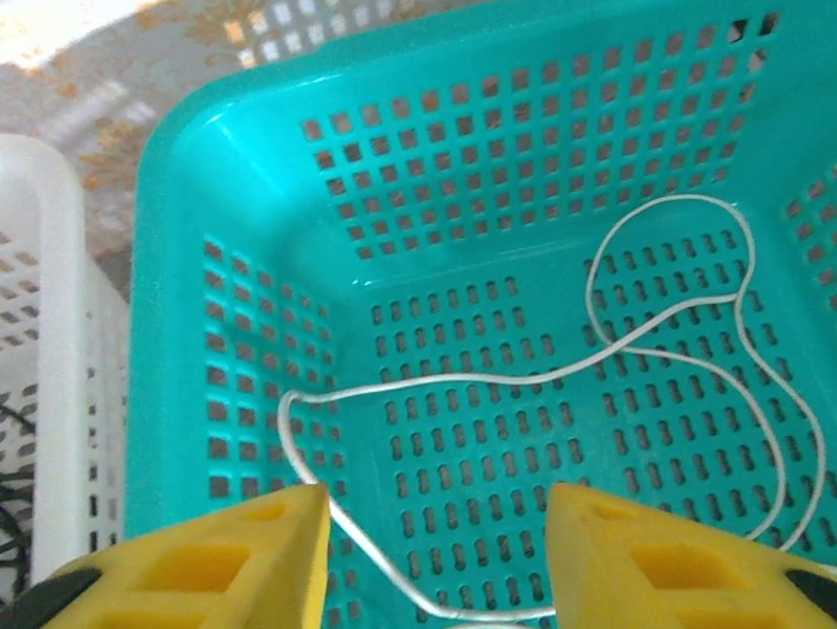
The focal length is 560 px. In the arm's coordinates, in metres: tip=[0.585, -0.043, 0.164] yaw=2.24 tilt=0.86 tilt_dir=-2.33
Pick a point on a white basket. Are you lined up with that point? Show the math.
White basket: at (51, 314)
Where the gripper would land, going straight down: (494, 524)
Gap right in the picture: about -0.117 m
Gap up in the picture: about 0.054 m
Picture right, in the arm's axes = (cos(yaw), sin(yaw)) = (cos(2.24), sin(2.24)) = (-0.620, 0.784)
Picture up, in the arm's axes = (-sin(yaw), cos(yaw)) = (-0.784, -0.620)
Move = gap right * picture right + gap up * picture up = -0.117 * (-0.620, 0.784) + 0.054 * (-0.784, -0.620) = (0.030, -0.125) m
Target = tip + move = (0.585, -0.043) + (0.030, -0.125) = (0.615, -0.168) m
Length of the move = sqrt(0.030^2 + (-0.125)^2) = 0.129 m
Lined up (within 0.02 m)? 0.129 >= 0.02, so no
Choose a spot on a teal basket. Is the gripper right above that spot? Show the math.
Teal basket: at (385, 206)
Where the gripper would land, going straight down: (494, 524)
Gap right in the picture: about -0.037 m
Gap up in the picture: about 0.120 m
Picture right, in the arm's axes = (cos(yaw), sin(yaw)) = (cos(2.24), sin(2.24)) = (-0.620, 0.784)
Picture up, in the arm's axes = (-sin(yaw), cos(yaw)) = (-0.784, -0.620)
Move = gap right * picture right + gap up * picture up = -0.037 * (-0.620, 0.784) + 0.120 * (-0.784, -0.620) = (-0.071, -0.103) m
Target = tip + move = (0.585, -0.043) + (-0.071, -0.103) = (0.514, -0.146) m
Length of the move = sqrt((-0.071)^2 + (-0.103)^2) = 0.125 m
Lined up (within 0.02 m)? 0.125 >= 0.02, so no
